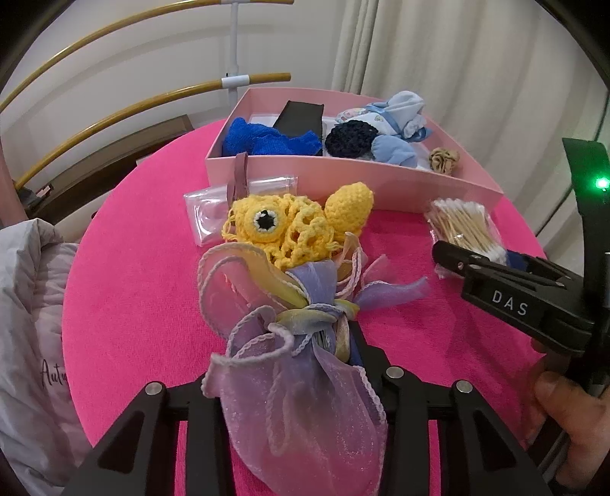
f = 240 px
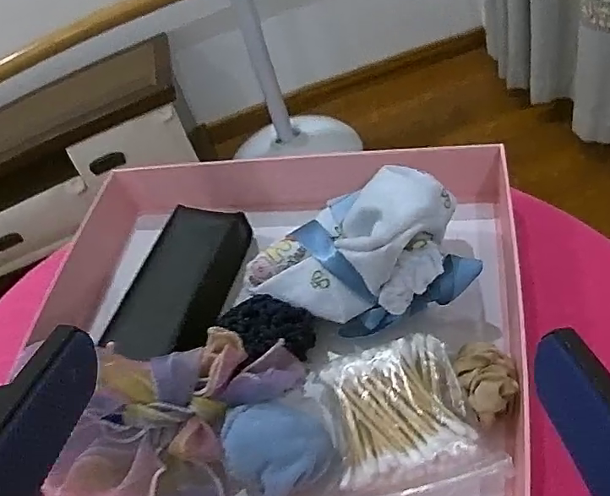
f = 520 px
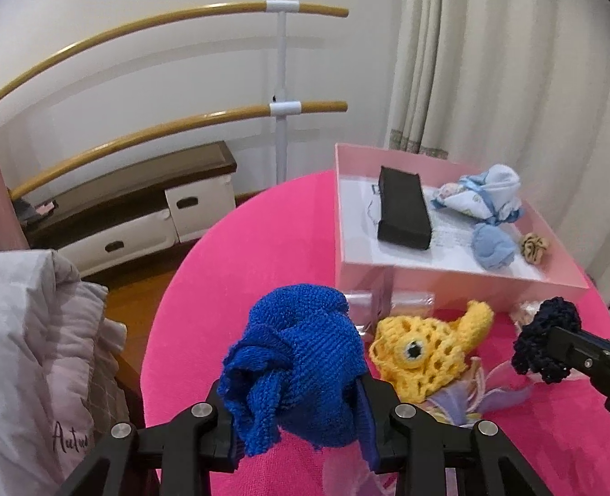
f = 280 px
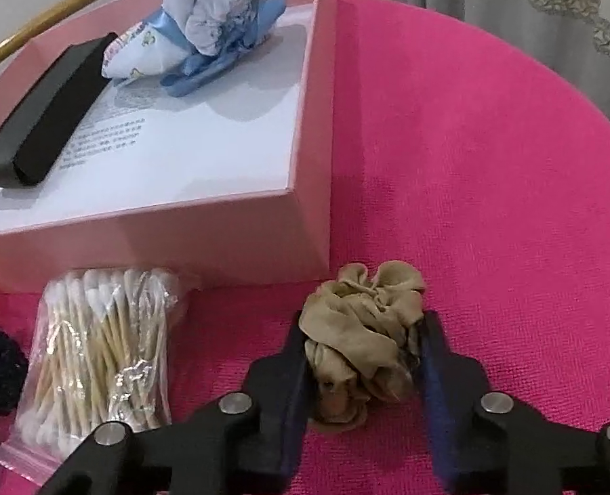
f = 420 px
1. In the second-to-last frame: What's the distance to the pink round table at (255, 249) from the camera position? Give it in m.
0.307 m from the camera.
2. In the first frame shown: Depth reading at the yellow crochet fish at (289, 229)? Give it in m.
0.143 m, roughly.
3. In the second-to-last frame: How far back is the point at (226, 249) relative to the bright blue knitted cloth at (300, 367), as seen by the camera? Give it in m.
0.226 m behind.
